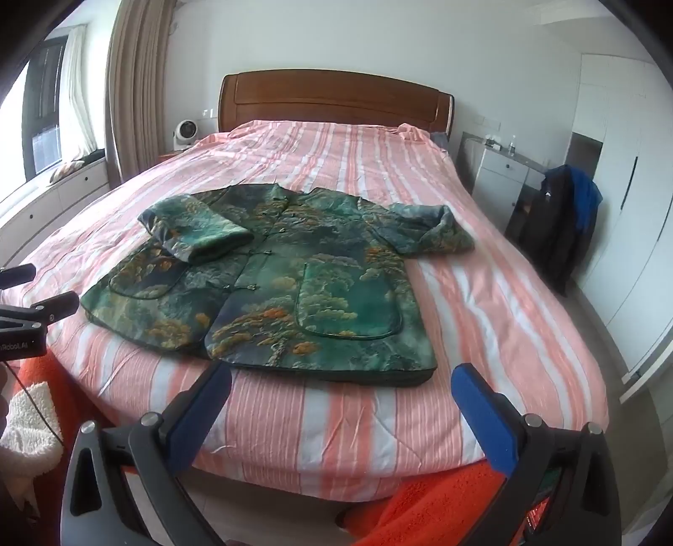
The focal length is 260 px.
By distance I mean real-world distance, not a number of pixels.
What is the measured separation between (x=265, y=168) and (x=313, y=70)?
48.84 inches

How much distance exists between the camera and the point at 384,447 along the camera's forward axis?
0.243 m

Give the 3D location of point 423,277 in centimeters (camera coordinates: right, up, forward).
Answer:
(15.7, 2.4, 47.2)

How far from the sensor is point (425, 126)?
5.406 ft

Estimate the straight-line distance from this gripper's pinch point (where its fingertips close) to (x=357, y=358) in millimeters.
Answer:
163

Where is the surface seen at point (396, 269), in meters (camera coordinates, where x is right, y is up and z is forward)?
(0.096, 0.035, 0.430)

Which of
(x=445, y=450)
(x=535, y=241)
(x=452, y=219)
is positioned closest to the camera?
(x=445, y=450)

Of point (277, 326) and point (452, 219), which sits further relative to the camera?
point (452, 219)

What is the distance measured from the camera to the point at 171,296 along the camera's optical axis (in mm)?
311

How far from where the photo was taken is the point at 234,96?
1531 millimetres

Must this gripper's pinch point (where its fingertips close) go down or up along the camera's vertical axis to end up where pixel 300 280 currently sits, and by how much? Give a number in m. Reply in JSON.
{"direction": "up", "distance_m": 0.050}

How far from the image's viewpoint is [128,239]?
0.437m

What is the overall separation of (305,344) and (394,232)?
314 mm

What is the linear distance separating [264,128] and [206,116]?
2.491 ft

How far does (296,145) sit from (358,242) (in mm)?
1218

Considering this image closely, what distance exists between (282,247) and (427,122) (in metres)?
1.871

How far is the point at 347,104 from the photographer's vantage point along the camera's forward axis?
5.188ft

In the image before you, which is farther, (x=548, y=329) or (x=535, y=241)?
(x=535, y=241)

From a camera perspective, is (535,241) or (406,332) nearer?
(406,332)

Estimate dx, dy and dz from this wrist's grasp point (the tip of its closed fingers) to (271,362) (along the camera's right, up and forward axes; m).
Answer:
(-0.074, -0.042, 0.141)

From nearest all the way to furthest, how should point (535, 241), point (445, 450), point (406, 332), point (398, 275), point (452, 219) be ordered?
point (445, 450) < point (406, 332) < point (398, 275) < point (452, 219) < point (535, 241)

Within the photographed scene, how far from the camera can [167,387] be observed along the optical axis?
246 mm

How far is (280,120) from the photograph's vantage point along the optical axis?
1.644 m

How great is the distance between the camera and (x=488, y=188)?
5.240 ft

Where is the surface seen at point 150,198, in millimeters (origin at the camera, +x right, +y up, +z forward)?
(-586, 286, 622)

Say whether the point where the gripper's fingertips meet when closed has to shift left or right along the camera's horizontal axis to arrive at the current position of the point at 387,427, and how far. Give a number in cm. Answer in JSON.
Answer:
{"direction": "right", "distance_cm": 5.1}

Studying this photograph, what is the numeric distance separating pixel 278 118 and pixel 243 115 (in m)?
0.300
